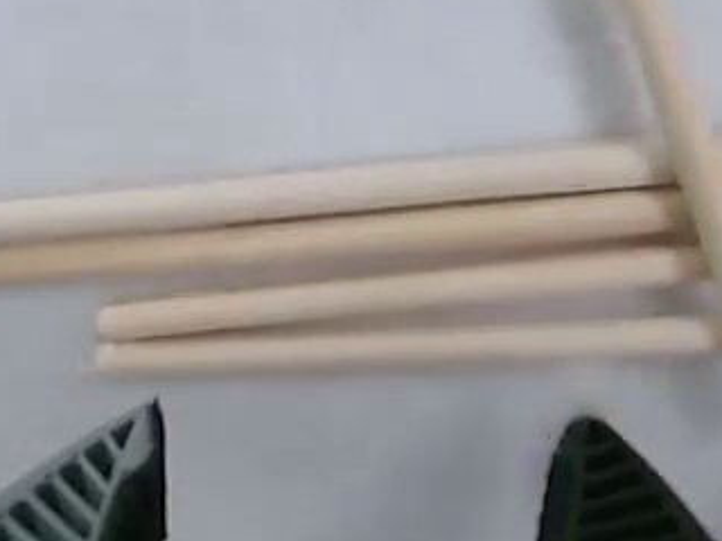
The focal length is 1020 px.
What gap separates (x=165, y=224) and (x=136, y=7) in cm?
3.0

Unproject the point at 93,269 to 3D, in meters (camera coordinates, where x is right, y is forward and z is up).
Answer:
(-0.038, 0.143, 0.000)

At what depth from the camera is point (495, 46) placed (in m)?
0.13

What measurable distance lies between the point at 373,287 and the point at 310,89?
2.9 centimetres

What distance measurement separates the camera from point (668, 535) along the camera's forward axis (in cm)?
10.7

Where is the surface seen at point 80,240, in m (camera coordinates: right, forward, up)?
(-0.040, 0.143, 0.004)

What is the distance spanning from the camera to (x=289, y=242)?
0.457 ft

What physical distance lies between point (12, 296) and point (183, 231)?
0.03 metres

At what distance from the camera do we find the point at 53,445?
15.4 centimetres

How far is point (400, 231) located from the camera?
0.14 metres

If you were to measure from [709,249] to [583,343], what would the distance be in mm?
20

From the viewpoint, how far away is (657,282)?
139 mm

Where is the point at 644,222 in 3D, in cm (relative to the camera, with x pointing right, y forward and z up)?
(3.6, 13.6, 0.6)

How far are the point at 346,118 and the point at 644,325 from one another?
4.8 cm

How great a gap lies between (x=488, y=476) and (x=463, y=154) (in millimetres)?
48

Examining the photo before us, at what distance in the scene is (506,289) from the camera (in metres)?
0.14

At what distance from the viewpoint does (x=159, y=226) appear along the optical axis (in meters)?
0.14

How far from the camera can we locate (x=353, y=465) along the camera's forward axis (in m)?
0.15
